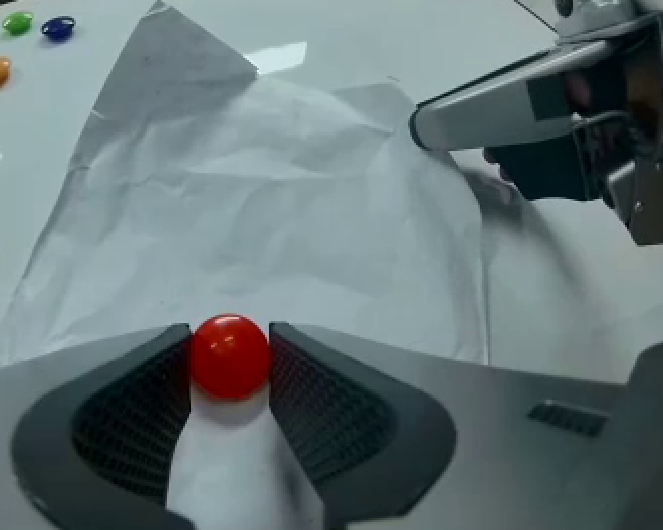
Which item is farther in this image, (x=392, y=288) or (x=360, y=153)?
(x=360, y=153)

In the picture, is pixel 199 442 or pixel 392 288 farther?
pixel 392 288

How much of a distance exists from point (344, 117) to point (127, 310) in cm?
15.7

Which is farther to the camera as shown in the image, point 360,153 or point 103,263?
point 360,153

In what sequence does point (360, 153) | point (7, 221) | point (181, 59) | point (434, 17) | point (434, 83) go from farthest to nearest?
point (434, 17)
point (434, 83)
point (360, 153)
point (181, 59)
point (7, 221)

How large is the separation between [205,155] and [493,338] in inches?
6.72

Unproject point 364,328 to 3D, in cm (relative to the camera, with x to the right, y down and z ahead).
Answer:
(1.4, 2.6, 13.6)

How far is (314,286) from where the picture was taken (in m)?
0.13

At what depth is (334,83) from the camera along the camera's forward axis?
0.628ft

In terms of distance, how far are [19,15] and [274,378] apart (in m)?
0.32

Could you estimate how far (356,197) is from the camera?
0.16 metres

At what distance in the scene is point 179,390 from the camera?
0.311 feet

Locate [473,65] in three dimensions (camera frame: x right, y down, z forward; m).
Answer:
(0.165, -0.195, 0.283)

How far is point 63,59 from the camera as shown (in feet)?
0.38

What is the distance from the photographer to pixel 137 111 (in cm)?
11.4

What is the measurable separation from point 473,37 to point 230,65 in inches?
14.18

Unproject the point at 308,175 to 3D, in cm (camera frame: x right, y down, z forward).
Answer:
(-1.0, -4.4, 15.0)

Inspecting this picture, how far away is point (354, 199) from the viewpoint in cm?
15.6

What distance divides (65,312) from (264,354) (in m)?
0.08

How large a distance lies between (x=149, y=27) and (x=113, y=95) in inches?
1.55

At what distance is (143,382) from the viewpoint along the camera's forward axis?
0.07 metres

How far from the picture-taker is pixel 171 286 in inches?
4.32

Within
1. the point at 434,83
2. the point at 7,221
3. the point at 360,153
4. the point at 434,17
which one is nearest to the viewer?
the point at 7,221
